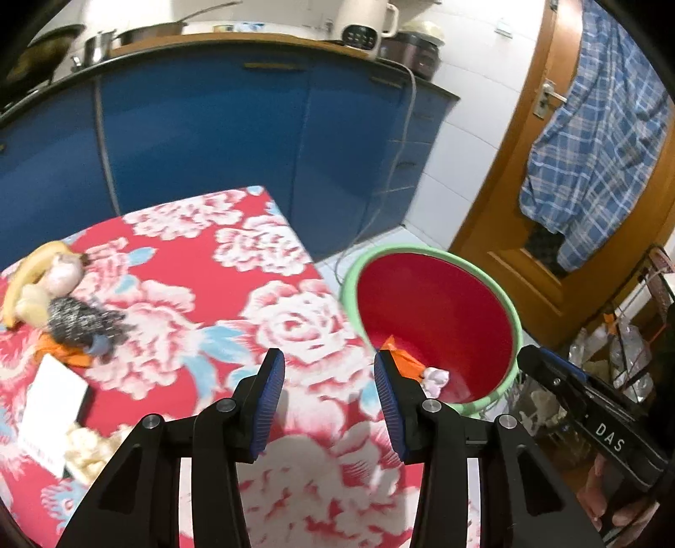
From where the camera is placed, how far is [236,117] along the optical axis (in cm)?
43.1

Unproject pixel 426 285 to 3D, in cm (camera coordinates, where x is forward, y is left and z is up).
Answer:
(39.5, -15.1, 0.4)

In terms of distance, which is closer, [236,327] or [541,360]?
[541,360]

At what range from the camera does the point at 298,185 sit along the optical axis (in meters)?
0.690

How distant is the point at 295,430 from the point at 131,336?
15.9 cm

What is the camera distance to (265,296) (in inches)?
9.17

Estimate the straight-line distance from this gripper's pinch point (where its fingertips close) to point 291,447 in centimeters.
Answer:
8.1

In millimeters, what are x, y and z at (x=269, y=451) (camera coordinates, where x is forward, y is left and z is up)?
(146, 42, -109)

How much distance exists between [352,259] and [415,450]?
3.483ft

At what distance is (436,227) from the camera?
4.049ft

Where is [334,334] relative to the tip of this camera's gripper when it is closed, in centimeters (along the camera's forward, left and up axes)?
(9.0, -0.3, -0.4)

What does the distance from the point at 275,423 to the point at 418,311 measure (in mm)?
334

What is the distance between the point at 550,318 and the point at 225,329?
1.284 meters

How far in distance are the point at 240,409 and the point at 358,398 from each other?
12.9cm

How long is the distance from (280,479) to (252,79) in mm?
616

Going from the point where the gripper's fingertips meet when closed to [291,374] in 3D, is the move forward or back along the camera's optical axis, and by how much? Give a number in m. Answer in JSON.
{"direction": "forward", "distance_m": 0.058}

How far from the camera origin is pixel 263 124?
1.590 feet

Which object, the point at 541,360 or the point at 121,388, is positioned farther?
the point at 121,388

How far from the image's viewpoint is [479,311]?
0.350 meters

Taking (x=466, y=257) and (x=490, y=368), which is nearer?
(x=490, y=368)

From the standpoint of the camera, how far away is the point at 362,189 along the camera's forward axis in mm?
903

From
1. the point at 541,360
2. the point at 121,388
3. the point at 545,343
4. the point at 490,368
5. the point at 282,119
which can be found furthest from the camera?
the point at 545,343

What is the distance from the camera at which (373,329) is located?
18.45 inches

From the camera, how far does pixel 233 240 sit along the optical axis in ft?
0.906

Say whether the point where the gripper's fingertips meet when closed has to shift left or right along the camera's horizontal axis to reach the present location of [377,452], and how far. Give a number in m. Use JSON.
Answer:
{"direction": "right", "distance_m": 0.033}

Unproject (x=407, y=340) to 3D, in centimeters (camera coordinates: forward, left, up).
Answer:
(48.1, -14.6, -10.2)

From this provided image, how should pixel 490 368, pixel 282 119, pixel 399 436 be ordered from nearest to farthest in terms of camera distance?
pixel 399 436 < pixel 490 368 < pixel 282 119
